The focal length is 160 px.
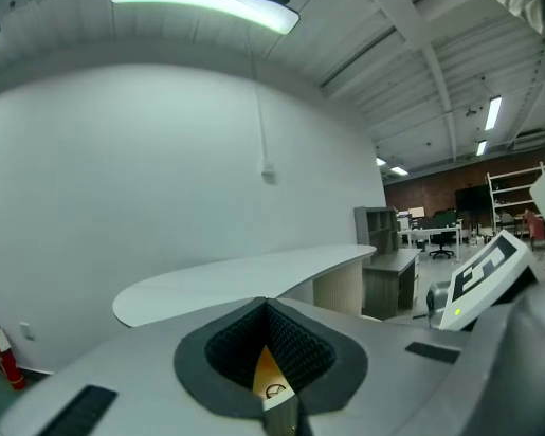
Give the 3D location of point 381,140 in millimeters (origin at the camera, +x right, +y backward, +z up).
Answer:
(2426, -2981, 1725)

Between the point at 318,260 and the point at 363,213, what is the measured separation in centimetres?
108.7

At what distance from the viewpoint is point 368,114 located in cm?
222.5

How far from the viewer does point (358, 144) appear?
187.5 cm

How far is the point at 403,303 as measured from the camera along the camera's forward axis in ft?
6.529

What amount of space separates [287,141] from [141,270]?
1313 millimetres

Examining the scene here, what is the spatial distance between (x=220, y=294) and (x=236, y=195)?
0.671m

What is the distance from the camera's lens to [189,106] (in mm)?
839

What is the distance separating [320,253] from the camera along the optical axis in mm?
841

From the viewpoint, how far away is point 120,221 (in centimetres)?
59.9

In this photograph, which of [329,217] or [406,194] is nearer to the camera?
[329,217]

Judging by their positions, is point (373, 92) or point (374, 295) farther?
point (373, 92)

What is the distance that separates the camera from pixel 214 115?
0.921 metres

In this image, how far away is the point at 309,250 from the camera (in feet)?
3.306

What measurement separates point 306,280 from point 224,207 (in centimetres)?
63.5

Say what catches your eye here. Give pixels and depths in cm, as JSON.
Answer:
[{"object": "table", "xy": [239, 274], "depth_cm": 55.6}]

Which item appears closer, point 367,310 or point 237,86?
point 237,86

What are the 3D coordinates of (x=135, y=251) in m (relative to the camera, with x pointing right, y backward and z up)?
(-0.675, -0.627, -0.165)
